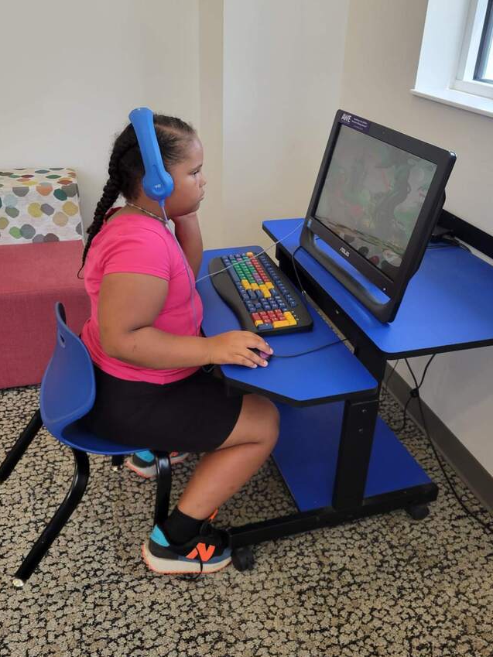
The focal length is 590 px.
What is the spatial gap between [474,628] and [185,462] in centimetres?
92

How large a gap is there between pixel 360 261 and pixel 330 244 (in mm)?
144

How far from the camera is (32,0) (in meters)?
2.32

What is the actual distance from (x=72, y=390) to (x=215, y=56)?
162 cm

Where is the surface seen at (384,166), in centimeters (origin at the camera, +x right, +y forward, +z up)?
(31, 130, 36)

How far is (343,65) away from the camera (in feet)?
7.74

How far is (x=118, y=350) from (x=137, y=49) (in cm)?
180

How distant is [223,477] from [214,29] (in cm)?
177

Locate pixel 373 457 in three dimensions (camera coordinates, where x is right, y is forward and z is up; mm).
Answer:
(383, 1780, -389)

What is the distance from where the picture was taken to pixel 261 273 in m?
1.55

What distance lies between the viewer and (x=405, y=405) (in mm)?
2109

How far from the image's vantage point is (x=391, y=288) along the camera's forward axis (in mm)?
1236

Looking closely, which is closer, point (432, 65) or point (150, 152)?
point (150, 152)

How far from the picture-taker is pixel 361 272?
1349 mm

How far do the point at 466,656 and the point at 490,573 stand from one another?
0.26 meters

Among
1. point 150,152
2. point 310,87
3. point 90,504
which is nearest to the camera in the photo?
point 150,152

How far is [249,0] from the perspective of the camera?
2.16m

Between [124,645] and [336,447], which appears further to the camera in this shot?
[336,447]

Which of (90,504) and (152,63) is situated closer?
(90,504)

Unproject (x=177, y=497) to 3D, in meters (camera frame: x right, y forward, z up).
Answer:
(-0.20, 1.75, -0.50)

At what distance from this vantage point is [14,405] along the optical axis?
2.10 metres

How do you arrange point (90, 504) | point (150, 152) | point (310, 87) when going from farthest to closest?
point (310, 87), point (90, 504), point (150, 152)

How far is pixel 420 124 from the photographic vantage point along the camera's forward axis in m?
1.85
